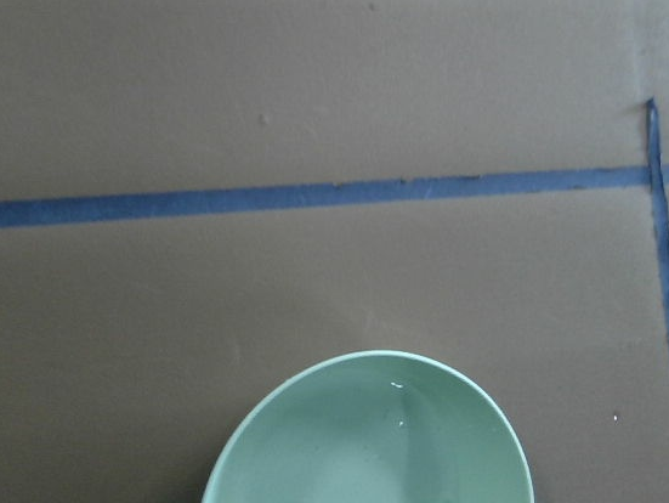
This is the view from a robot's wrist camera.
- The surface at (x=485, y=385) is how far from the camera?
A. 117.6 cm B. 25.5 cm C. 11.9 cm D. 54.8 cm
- B.
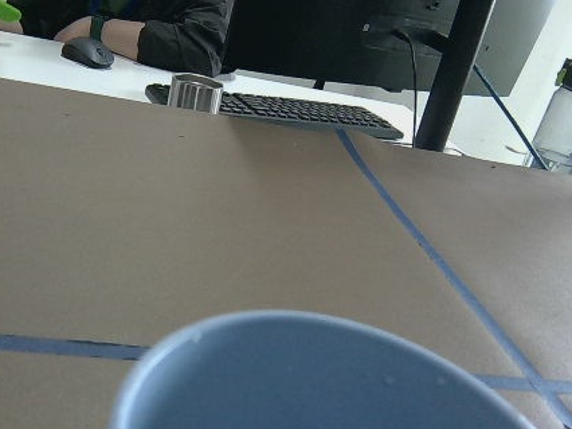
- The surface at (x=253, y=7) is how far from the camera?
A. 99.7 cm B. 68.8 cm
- B.
